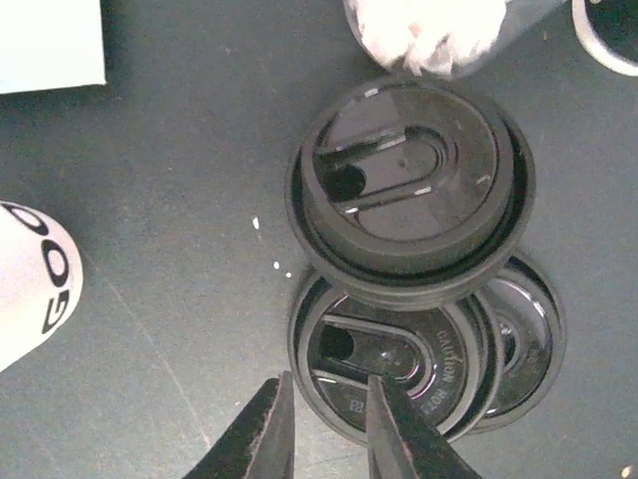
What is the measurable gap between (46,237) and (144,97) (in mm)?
72

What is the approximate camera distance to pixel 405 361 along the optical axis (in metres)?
0.173

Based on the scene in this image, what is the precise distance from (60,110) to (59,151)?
0.018m

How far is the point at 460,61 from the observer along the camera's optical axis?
0.600 ft

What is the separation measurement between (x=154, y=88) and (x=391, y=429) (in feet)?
0.581

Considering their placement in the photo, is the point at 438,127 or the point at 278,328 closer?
the point at 438,127

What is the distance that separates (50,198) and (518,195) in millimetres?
193

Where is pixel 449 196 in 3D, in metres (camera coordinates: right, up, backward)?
(0.042, 0.014, -0.143)

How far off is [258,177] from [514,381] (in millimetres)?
142

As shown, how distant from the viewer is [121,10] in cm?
19.2

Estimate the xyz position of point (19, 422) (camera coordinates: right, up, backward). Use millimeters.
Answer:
(-140, -86, -203)

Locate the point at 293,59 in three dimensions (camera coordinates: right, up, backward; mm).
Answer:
(-11, 79, -194)

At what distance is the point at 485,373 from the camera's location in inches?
6.73

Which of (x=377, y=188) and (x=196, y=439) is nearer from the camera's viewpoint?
(x=377, y=188)

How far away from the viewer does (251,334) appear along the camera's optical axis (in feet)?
0.664

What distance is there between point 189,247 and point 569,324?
17.9 cm

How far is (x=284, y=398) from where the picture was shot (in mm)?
88

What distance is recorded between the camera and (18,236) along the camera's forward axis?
15.9cm

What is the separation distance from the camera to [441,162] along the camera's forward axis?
146 mm

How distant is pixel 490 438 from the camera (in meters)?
0.209
